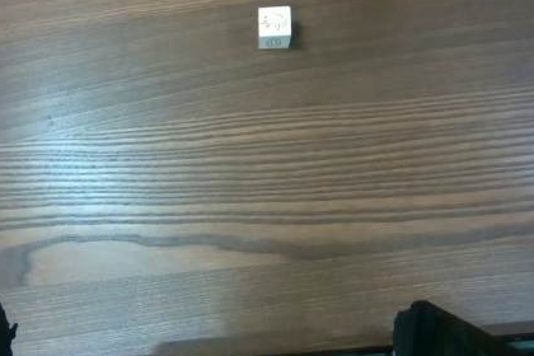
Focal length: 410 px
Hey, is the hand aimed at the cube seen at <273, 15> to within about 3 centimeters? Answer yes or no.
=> no
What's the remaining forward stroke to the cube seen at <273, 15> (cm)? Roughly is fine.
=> roughly 34 centimeters
